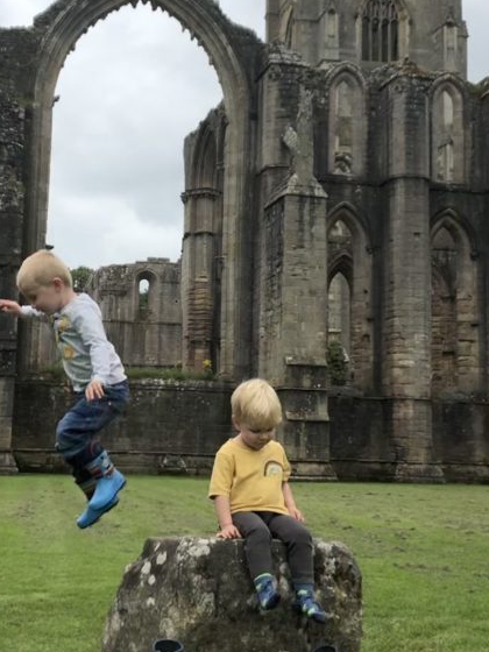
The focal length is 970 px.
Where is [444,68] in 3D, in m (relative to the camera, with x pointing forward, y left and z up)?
(52.11, -10.66, 13.81)

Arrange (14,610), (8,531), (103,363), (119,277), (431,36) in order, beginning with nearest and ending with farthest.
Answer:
(103,363)
(14,610)
(8,531)
(119,277)
(431,36)

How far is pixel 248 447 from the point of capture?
5.01 metres

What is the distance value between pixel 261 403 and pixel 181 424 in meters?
18.4

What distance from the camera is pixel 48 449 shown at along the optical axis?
22.2 metres

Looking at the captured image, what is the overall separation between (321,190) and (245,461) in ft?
58.9

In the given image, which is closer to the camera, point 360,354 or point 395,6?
point 360,354

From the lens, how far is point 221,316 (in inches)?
989

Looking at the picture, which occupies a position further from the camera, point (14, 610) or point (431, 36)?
point (431, 36)

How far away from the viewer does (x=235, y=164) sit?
24.9 metres

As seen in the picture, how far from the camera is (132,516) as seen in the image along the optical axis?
492 inches

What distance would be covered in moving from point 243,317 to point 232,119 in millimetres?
5133

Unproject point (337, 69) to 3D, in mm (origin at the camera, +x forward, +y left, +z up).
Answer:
(25292, -2422, 6719)

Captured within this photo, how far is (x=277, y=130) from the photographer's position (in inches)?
941

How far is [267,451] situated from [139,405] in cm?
1810

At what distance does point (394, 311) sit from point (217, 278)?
660cm

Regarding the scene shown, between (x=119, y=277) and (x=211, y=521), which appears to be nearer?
(x=211, y=521)

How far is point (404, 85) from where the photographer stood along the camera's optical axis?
2463 centimetres

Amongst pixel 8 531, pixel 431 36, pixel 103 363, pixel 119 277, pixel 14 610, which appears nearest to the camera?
pixel 103 363

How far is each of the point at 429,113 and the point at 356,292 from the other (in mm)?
4916

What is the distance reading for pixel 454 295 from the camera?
87.9 ft

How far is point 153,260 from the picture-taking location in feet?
148

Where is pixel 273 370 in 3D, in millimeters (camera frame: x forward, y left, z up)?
(22235, -636, -1004)
